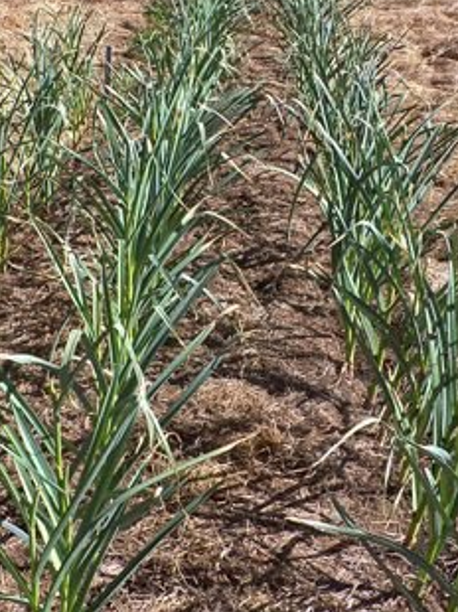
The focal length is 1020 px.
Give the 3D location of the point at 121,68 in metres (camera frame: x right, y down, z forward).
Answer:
(-0.41, -0.91, 3.88)

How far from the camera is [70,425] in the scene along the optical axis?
218 cm

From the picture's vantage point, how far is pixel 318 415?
2270 millimetres

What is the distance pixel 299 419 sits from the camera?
7.38 feet

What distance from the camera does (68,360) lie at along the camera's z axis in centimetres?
157

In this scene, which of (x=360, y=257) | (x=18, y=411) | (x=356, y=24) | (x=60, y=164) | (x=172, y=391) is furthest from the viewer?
(x=356, y=24)

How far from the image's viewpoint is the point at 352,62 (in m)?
3.10

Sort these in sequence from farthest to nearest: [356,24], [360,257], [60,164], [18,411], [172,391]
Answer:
[356,24], [60,164], [172,391], [360,257], [18,411]

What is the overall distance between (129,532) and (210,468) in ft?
0.76

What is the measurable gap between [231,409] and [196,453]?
0.16m

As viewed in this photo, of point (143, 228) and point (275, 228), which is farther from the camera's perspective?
point (275, 228)

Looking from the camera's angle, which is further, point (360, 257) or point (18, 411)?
point (360, 257)

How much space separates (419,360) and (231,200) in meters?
1.72

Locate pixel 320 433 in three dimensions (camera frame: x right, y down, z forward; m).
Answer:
(0.20, 0.27, 2.20)

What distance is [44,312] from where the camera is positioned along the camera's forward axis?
268 cm

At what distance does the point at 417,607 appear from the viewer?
1.40 m

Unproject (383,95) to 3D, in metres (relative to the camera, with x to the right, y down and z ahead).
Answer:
(0.44, -0.60, 2.95)

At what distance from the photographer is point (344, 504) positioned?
6.46 feet

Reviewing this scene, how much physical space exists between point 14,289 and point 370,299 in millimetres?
1107

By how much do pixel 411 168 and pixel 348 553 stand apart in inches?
34.0

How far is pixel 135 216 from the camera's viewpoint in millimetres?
2048

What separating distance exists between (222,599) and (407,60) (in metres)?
5.24

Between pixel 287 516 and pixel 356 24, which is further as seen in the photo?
pixel 356 24
